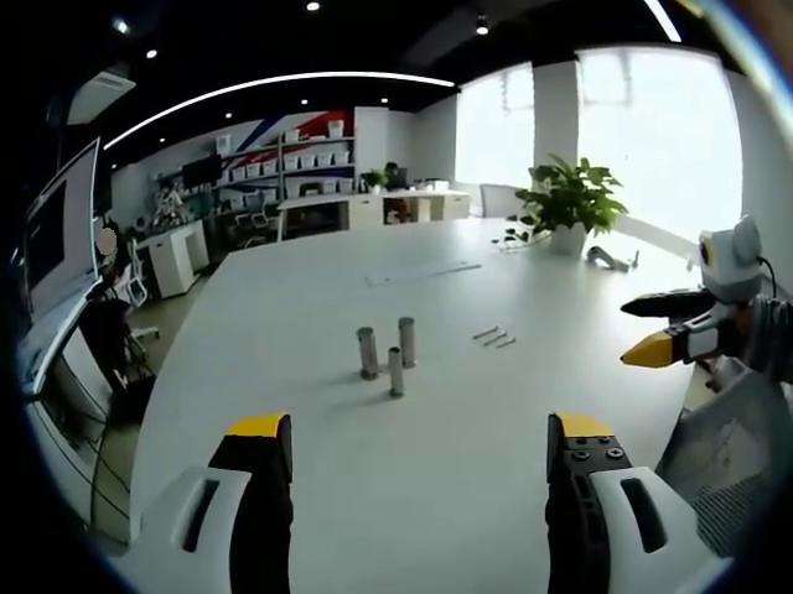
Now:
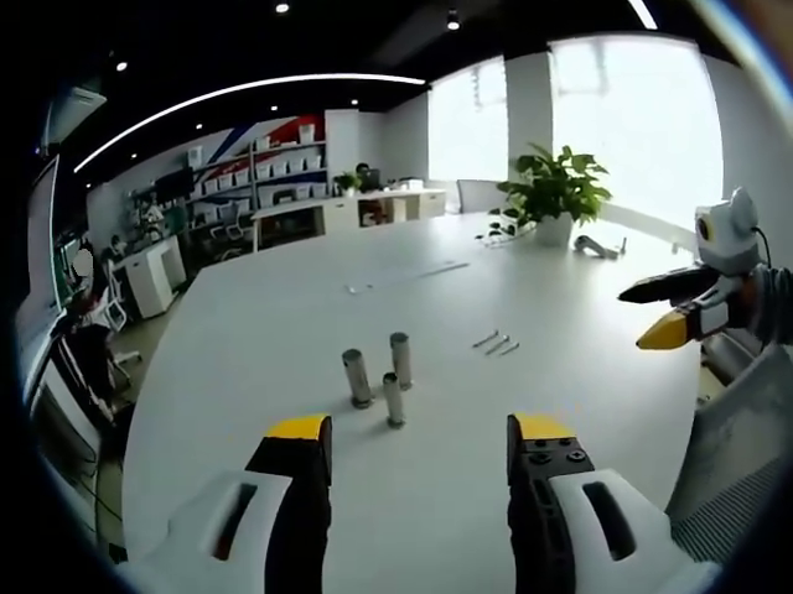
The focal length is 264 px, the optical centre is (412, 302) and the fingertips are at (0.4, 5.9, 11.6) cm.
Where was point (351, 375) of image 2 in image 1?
[363, 350]
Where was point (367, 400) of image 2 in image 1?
[374, 373]
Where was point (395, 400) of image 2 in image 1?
[397, 374]
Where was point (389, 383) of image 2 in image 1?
[393, 357]
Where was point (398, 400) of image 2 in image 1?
[400, 374]
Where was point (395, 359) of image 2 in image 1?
[402, 340]
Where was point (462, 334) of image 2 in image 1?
[467, 328]
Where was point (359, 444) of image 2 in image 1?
[363, 411]
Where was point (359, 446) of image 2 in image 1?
[363, 412]
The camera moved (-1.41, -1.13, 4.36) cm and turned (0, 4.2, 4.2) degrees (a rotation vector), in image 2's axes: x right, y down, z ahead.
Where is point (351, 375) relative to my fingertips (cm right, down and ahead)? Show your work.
Same point in image 1: (363, 350)
Lens distortion: too large to triangulate
Estimated depth ≈ 24.2 cm
Right of the camera ≈ -5.9 cm
Down from the camera ≈ 7.1 cm
From the fingertips = (right, down, depth) − fingertips = (-5.9, 7.1, 24.2) − (0.4, 5.9, 11.6) = (-6.3, 1.2, 12.6) cm
Would closing now pinch that exact spot? no
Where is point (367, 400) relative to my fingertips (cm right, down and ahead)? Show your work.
Same point in image 1: (374, 373)
Lens distortion: too large to triangulate
Estimated depth ≈ 26.1 cm
Right of the camera ≈ -4.8 cm
Down from the camera ≈ 10.4 cm
From the fingertips = (right, down, depth) − fingertips = (-4.8, 10.4, 26.1) − (0.4, 5.9, 11.6) = (-5.2, 4.5, 14.5) cm
Would closing now pinch that exact spot? no
